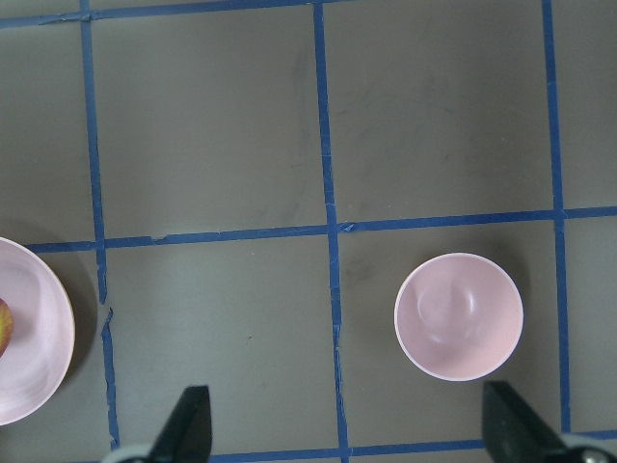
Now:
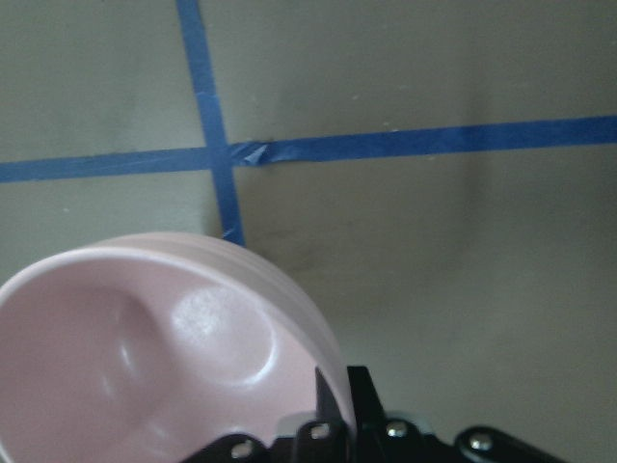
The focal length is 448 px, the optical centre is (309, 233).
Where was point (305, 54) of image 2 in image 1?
[370, 190]
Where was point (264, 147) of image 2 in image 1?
[352, 224]
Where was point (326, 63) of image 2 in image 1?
[378, 194]
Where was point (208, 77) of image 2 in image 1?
[331, 197]
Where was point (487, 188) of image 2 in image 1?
[438, 241]
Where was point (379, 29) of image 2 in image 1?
[398, 183]
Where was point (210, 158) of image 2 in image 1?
[328, 229]
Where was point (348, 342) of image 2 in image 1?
[385, 313]
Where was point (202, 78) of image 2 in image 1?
[329, 197]
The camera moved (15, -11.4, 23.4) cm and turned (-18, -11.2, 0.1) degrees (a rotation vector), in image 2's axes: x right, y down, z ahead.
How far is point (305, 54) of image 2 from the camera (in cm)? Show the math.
Same point in image 1: (370, 190)
Lens distortion: small
Without the rotation = (370, 190) rotated by (18, 11.2, -0.1) degrees = (473, 31)
Shift in x = 473 - 305 = 168 px
Pixels from centre = 473 - 309 = 164 px
Depth = (focal length · move right - pixels from centre · move ahead) / shift = (448 · 15 - 164 · 23.4) / 168 = (6720 - 3837.6) / 168 = 2882.4 / 168 = 17.2 cm
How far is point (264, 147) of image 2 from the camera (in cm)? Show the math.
Same point in image 1: (352, 224)
Lens distortion: small
Without the rotation = (352, 224) rotated by (18, 11.2, -0.1) degrees = (449, 73)
Shift in x = 449 - 264 = 185 px
Pixels from centre = 449 - 309 = 140 px
Depth = (focal length · move right - pixels from centre · move ahead) / shift = (448 · 15 - 140 · 23.4) / 185 = (6720 - 3276) / 185 = 3444 / 185 = 18.6 cm
